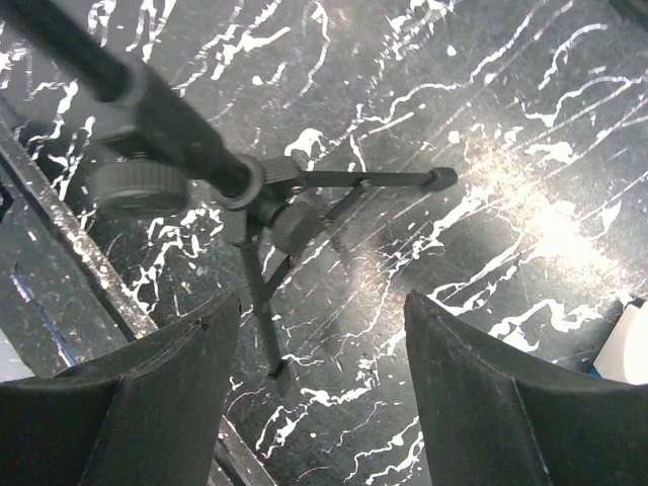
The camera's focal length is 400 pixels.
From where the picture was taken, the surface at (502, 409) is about 2.7 in away.
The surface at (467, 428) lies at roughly 3.3 in from the camera.
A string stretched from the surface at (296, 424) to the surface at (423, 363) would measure 7.6 in.
